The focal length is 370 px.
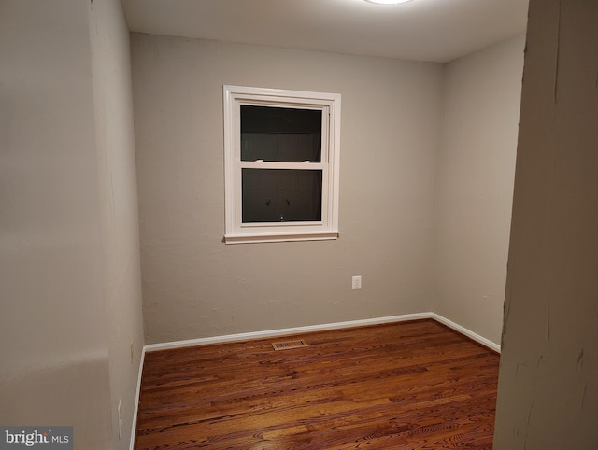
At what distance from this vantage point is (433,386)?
2463 millimetres

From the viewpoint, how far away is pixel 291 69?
3004 mm

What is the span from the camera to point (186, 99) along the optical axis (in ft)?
9.20

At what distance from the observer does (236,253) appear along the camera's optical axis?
3.07 m

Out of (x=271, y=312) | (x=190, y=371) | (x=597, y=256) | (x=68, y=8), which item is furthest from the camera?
(x=271, y=312)

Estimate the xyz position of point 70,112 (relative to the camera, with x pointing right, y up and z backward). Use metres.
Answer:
(-0.63, 0.31, -1.00)

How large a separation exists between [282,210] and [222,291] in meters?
0.86

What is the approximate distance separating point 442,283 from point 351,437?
2.04 meters

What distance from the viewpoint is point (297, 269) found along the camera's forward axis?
3.25 meters

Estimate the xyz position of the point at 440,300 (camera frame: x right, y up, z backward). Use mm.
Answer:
(1399, -744, -3617)

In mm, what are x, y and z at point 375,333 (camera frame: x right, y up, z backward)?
(693, -990, -3328)

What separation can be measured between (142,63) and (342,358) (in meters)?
2.68

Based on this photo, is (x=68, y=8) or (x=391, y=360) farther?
(x=391, y=360)

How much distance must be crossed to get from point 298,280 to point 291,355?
0.65 m

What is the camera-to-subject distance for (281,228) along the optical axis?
3219 millimetres

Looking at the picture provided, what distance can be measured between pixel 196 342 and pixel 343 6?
2700 millimetres

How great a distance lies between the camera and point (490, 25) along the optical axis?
2541mm

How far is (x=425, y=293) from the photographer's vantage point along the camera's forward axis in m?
3.69

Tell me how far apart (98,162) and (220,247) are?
1.86 meters

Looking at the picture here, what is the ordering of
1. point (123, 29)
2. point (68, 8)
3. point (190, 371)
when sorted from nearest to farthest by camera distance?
point (68, 8) → point (123, 29) → point (190, 371)

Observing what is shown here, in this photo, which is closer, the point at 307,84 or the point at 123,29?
the point at 123,29

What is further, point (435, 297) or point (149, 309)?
point (435, 297)

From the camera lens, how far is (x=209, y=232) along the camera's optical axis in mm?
2982
